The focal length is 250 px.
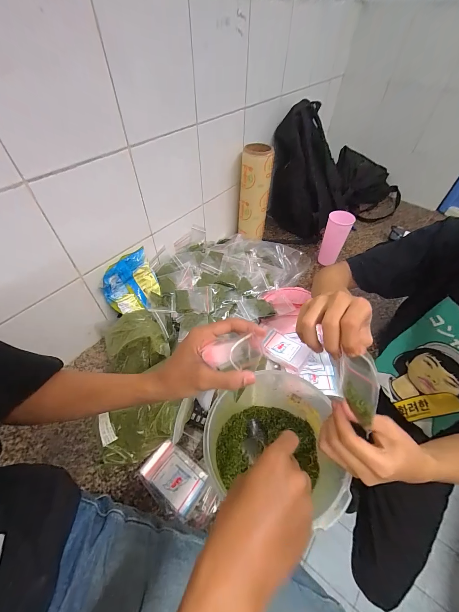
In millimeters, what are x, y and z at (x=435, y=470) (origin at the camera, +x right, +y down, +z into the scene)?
(267, 213, 326)

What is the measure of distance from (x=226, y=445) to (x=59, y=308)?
0.476 m

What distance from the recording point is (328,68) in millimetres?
874

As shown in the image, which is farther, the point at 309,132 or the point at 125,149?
the point at 309,132

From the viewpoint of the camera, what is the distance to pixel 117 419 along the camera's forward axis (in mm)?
457

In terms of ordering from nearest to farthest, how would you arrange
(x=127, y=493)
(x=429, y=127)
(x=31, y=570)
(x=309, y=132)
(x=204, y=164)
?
1. (x=31, y=570)
2. (x=127, y=493)
3. (x=204, y=164)
4. (x=309, y=132)
5. (x=429, y=127)

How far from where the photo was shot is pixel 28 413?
329 mm

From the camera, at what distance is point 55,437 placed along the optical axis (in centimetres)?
51.9

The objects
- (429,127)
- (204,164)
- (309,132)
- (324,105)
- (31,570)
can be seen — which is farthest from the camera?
(429,127)

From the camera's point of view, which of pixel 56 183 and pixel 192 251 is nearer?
pixel 56 183

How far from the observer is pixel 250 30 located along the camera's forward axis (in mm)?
528

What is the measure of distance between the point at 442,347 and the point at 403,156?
103.2 centimetres

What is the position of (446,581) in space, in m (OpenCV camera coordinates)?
(0.848, 1.074, 0.980)

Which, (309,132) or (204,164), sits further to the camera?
(309,132)

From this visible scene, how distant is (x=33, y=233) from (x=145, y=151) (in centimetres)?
35.8

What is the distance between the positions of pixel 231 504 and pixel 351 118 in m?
1.333

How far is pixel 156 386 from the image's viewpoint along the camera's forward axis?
1.005ft

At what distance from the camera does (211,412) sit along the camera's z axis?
38.4 cm

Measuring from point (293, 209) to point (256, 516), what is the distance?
909 millimetres

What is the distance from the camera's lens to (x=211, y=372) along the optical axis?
0.935 feet

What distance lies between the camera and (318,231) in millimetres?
940

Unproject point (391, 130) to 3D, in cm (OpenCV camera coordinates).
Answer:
(68.4, -74.3, 106.0)

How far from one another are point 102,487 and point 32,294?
391 mm
